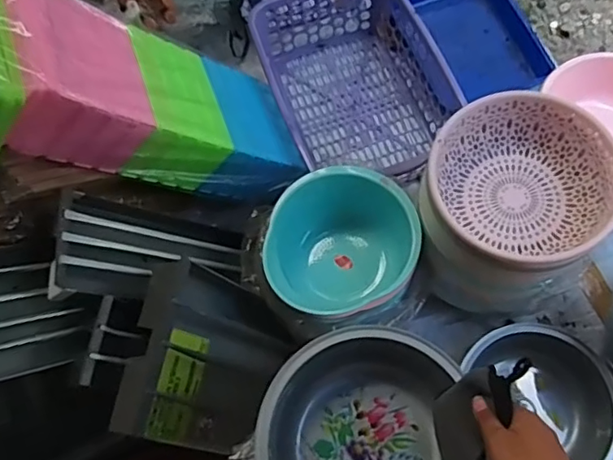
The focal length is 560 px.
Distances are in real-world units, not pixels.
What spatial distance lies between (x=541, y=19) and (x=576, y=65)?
0.946m

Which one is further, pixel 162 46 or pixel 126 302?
pixel 162 46

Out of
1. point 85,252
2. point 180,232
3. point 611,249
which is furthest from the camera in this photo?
point 611,249

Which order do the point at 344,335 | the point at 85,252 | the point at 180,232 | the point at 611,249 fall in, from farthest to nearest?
the point at 611,249
the point at 180,232
the point at 85,252
the point at 344,335

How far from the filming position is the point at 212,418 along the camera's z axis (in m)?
0.820

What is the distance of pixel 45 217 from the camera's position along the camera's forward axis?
32.47 inches

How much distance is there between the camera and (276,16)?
1.148 meters

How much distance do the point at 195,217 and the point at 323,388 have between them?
0.460 m

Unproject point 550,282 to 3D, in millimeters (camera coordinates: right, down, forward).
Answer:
(347, 74, 782)

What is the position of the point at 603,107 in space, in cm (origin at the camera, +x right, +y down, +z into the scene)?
(51.3, -21.0, 94.1)

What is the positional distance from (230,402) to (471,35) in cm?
89.2

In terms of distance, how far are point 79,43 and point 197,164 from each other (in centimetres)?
23.6

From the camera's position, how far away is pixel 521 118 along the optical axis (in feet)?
2.584

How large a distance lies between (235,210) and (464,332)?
0.471 metres

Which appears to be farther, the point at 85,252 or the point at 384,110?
the point at 384,110

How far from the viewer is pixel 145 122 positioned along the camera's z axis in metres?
0.769

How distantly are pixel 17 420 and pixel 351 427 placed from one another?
48.7cm

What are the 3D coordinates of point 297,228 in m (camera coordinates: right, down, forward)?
(-0.013, -0.002, 0.894)

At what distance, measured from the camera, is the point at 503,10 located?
1171 millimetres

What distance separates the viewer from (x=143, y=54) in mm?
855

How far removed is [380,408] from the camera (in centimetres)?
68.6

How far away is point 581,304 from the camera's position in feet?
3.127

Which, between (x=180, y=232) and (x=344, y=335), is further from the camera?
(x=180, y=232)
